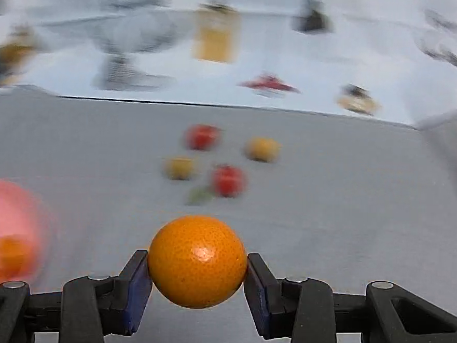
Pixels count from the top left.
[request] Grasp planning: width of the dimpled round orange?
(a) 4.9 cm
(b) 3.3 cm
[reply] (b) 3.3 cm
